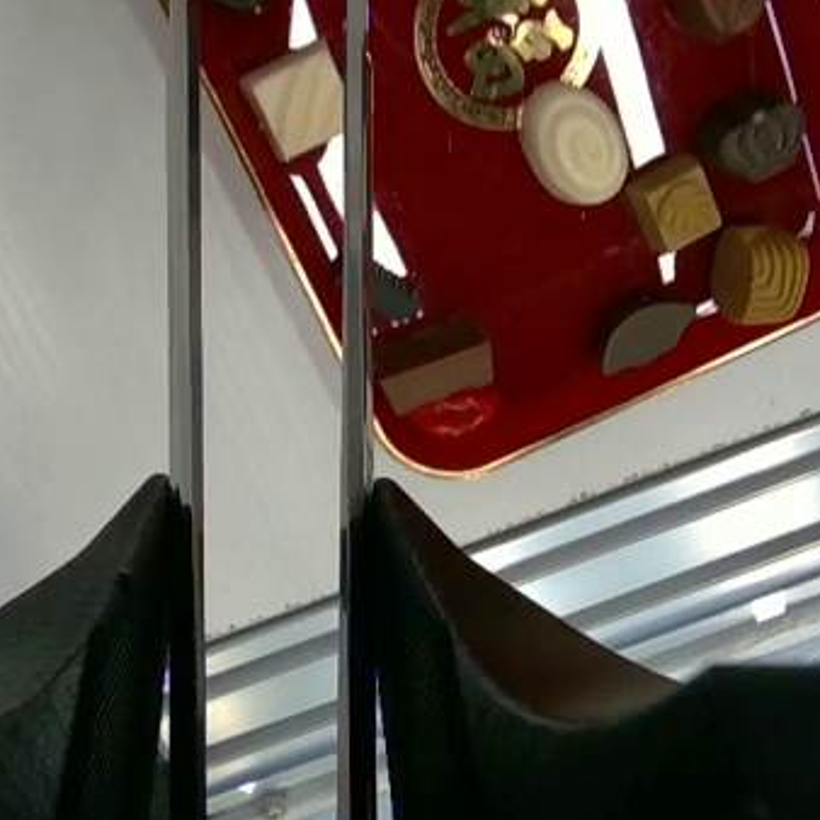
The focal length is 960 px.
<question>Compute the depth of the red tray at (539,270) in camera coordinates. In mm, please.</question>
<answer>Looks like 300 mm.</answer>
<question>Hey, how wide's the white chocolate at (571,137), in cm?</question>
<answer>2.6 cm, roughly.</answer>
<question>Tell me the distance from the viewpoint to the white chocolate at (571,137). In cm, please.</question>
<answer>I'd say 27.2 cm.</answer>
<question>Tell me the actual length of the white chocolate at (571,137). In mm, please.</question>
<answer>I'd say 38 mm.</answer>
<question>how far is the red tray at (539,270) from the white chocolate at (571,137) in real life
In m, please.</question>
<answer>It's about 0.044 m.</answer>
